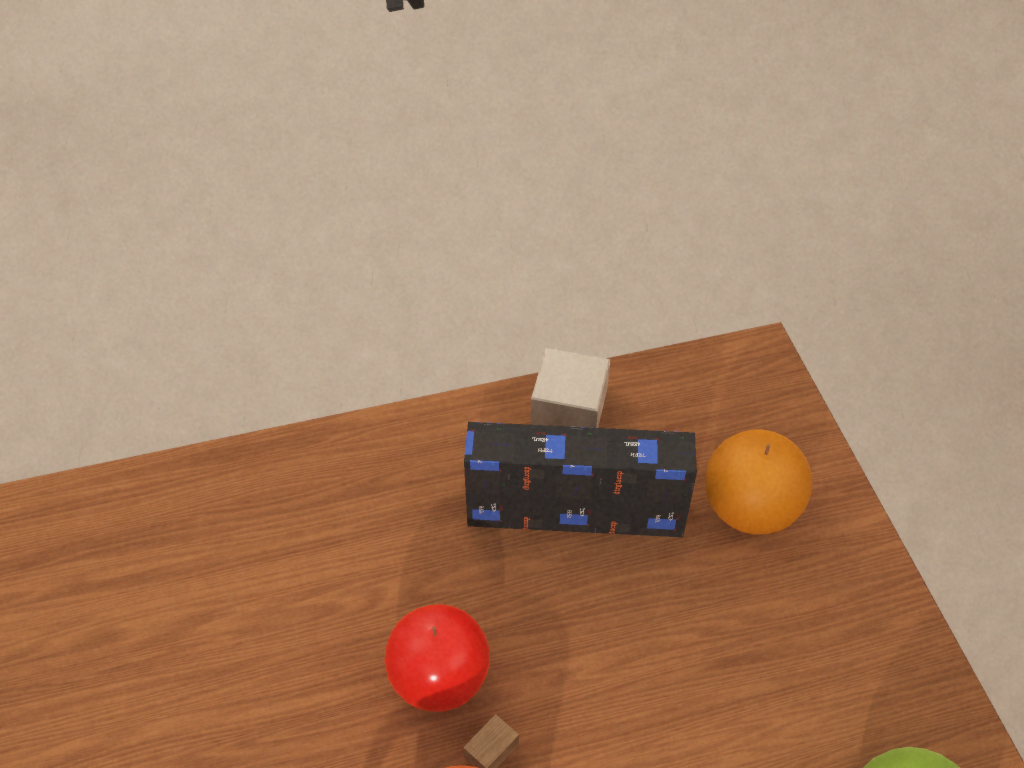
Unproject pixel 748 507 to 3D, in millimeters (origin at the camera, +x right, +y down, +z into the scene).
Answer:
(175, 91, 879)

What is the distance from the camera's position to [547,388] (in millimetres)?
966

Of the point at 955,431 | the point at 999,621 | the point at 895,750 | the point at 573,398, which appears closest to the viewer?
the point at 895,750

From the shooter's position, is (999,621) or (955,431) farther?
(955,431)

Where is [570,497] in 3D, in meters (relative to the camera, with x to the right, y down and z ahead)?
(0.044, 0.085, 0.890)

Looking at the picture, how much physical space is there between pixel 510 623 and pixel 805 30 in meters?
1.975

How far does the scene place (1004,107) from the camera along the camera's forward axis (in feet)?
7.700

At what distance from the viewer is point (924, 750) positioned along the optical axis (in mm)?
753

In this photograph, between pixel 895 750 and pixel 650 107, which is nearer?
pixel 895 750

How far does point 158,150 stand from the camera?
2265mm

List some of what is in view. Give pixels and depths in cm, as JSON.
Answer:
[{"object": "box", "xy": [579, 479], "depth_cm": 87.1}]

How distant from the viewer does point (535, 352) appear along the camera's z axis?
194.6 centimetres

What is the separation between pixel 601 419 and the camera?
99.8cm

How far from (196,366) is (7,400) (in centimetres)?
29.6

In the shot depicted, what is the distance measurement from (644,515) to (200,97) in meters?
1.764

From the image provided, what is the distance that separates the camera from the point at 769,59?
2446 millimetres

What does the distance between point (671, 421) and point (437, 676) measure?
1.054 ft

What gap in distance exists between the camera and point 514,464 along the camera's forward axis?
0.861m
